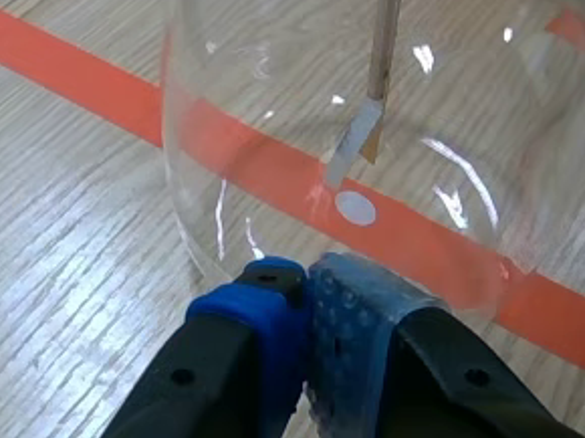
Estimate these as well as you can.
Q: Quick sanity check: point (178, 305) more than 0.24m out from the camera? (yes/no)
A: No.
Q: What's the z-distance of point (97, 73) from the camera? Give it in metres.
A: Point (97, 73) sits about 0.246m away.
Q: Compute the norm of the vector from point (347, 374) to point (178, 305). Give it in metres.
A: Best guess: 0.076m.
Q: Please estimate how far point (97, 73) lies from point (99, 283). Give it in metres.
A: Somewhere around 0.080m.
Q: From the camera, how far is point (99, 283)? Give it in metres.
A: I'd say 0.197m.
